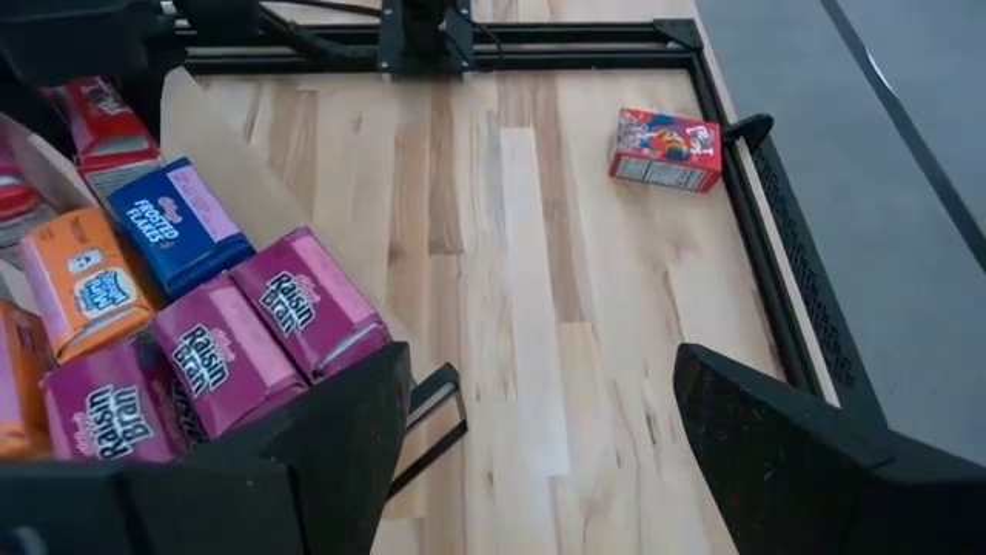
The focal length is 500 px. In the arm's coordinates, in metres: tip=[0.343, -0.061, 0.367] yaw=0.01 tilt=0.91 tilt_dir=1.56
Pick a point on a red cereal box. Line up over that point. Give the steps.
Red cereal box: pixel (114, 141)
Spot straight below the gripper: (496, 531)
Error right in the image ≈ -0.218 m
Error up in the image ≈ 0.163 m
Image right, in the arm's axes = (cos(yaw), sin(yaw)) = (cos(0.01), sin(0.01)) = (1.000, 0.010)
Image up, in the arm's axes = (-sin(yaw), cos(yaw)) = (-0.010, 1.000)
Move = error right × image right + error up × image up = -0.218 × (1.000, 0.010) + 0.163 × (-0.010, 1.000) = (-0.220, 0.161) m
Goal = tip + move = (0.343, -0.061) + (-0.220, 0.161) = (0.123, 0.100) m
Length of the move = √((-0.220)² + 0.161²) = 0.273 m
Lined up before moving (within 0.02 m)? 0.273 ≥ 0.02, so no
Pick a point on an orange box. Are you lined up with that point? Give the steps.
Orange box: pixel (94, 295)
Spot straight below the gripper: (496, 531)
Error right in the image ≈ -0.189 m
Error up in the image ≈ 0.068 m
Image right, in the arm's axes = (cos(yaw), sin(yaw)) = (cos(0.01), sin(0.01)) = (1.000, 0.010)
Image up, in the arm's axes = (-sin(yaw), cos(yaw)) = (-0.010, 1.000)
Move = error right × image right + error up × image up = -0.189 × (1.000, 0.010) + 0.068 × (-0.010, 1.000) = (-0.190, 0.066) m
Goal = tip + move = (0.343, -0.061) + (-0.190, 0.066) = (0.153, 0.005) m
Length of the move = √((-0.190)² + 0.066²) = 0.201 m
Lined up (within 0.02 m)? 0.201 ≥ 0.02, so no
